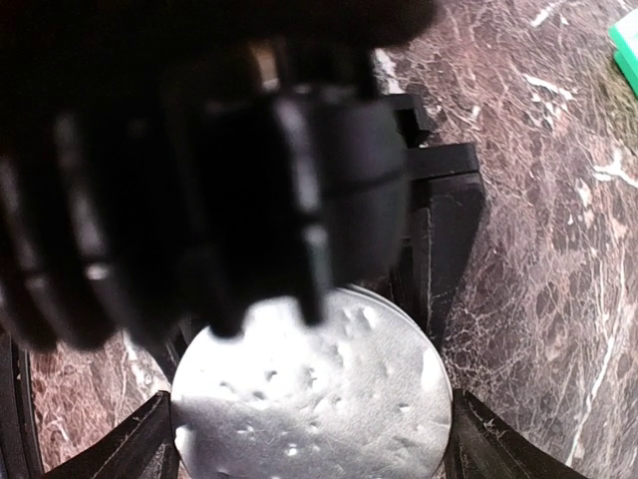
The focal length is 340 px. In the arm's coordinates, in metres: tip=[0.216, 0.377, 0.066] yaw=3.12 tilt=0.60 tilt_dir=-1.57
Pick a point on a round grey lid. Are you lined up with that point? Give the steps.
Round grey lid: pixel (344, 398)
Where the gripper would land, going straight down: (310, 413)
Error right in the picture ≈ 0.009 m
Error up in the picture ≈ 0.008 m
Picture right, in the arm's axes = (cos(yaw), sin(yaw)) = (cos(3.12), sin(3.12)) = (-1.000, 0.022)
Picture up, in the arm's axes = (-sin(yaw), cos(yaw)) = (-0.022, -1.000)
Move = error right × picture right + error up × picture up = 0.009 × (-1.000, 0.022) + 0.008 × (-0.022, -1.000) = (-0.009, -0.008) m
Target = tip + move = (0.216, 0.377) + (-0.009, -0.008) = (0.207, 0.369) m
Length of the move = √((-0.009)² + (-0.008)²) = 0.012 m
Lined up (within 0.02 m)? 0.012 < 0.02, so yes
